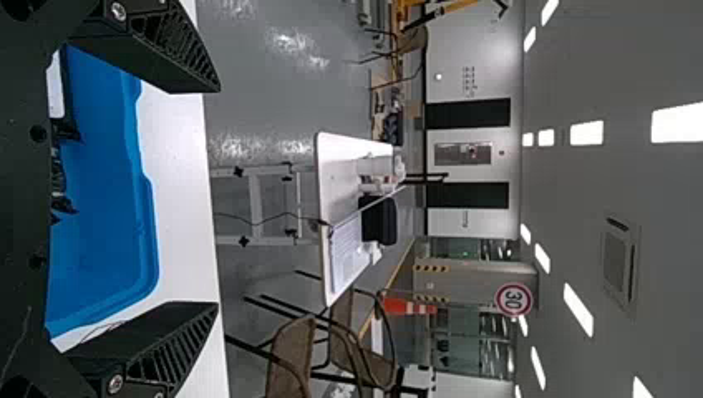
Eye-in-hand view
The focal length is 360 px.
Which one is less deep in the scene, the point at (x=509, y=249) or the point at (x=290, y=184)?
The point at (x=290, y=184)

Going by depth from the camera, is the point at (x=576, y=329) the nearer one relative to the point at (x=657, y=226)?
No

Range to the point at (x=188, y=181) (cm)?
53 centimetres

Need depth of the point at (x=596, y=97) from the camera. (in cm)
436 centimetres

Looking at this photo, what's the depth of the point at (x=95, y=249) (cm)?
37 centimetres

